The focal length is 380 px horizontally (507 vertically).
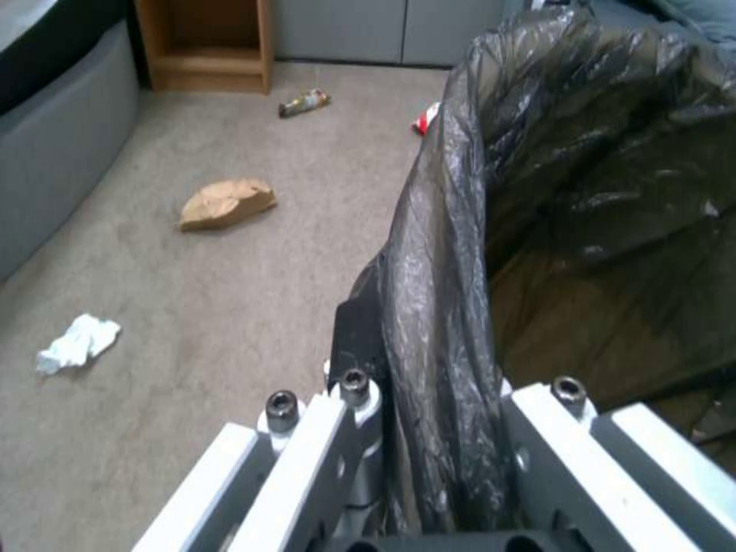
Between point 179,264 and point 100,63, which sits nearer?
point 179,264

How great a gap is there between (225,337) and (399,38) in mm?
1304

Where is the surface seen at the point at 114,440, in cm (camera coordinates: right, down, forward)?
(-31.8, 14.7, 47.0)

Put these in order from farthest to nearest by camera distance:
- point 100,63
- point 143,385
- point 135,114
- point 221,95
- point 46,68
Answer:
point 221,95, point 135,114, point 100,63, point 46,68, point 143,385

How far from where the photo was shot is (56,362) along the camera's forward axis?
51.2 centimetres

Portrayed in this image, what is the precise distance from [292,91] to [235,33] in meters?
0.34

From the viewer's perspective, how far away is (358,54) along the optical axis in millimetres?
1563

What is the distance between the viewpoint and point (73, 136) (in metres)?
0.78

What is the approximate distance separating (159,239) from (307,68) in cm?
96.0

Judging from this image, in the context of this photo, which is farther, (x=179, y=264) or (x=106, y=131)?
(x=106, y=131)

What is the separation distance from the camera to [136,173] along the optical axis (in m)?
0.89

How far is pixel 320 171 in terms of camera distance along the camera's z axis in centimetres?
99.2

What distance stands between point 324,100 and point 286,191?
46.5 centimetres

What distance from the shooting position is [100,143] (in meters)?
0.87

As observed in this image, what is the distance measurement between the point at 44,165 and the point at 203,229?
11.25 inches

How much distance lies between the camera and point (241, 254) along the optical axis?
75.0 cm

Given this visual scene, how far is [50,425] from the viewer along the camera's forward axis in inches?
18.49

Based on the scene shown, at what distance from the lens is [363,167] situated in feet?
3.36

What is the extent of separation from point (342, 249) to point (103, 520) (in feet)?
1.66

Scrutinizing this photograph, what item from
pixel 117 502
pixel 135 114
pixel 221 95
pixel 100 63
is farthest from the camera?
pixel 221 95

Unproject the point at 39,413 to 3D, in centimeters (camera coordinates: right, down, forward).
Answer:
(-41.9, 12.4, 47.7)

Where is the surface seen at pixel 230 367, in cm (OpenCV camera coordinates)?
(-20.4, 9.4, 55.9)

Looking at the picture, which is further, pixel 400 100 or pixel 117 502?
pixel 400 100
